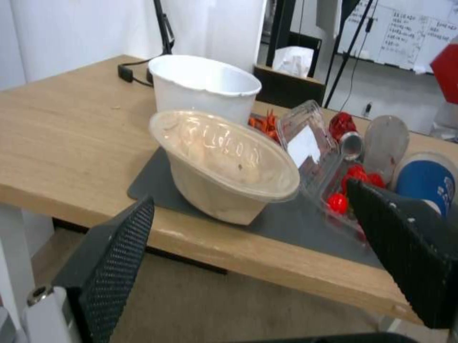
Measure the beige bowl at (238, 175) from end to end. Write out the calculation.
True span ≈ 14.5 cm
Endpoints: (162, 146), (293, 196)
Apparent span = √((293 − 162)² + (196 − 146)²) = 140 px
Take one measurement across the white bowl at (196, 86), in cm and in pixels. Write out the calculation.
True span ≈ 17.6 cm
Endpoints: (153, 80), (255, 96)
Apparent span = √((255 − 153)² + (96 − 80)²) = 103 px
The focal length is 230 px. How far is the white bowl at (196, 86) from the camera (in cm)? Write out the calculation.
Depth = focal length × true span ÷ apparent span = 230 × 17.6 ÷ 103 = 39.3 cm
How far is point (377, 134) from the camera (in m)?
0.472
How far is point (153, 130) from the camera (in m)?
0.274
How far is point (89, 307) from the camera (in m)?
0.068
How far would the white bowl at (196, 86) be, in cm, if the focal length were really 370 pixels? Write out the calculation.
Depth = focal length × true span ÷ apparent span = 370 × 17.6 ÷ 103 = 63.2 cm
